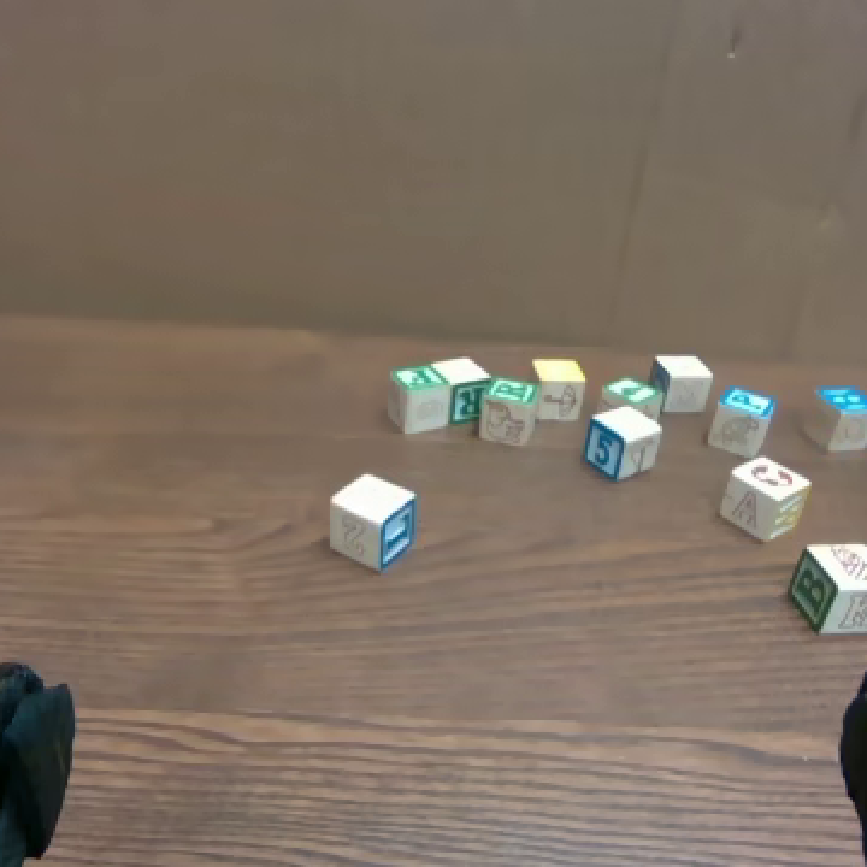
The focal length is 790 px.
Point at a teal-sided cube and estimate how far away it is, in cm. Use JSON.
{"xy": [466, 376], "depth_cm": 49.0}
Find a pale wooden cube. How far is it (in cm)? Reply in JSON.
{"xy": [846, 588], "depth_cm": 34.1}
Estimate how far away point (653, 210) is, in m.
0.580
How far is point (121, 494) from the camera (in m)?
0.412
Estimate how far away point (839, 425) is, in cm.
49.4
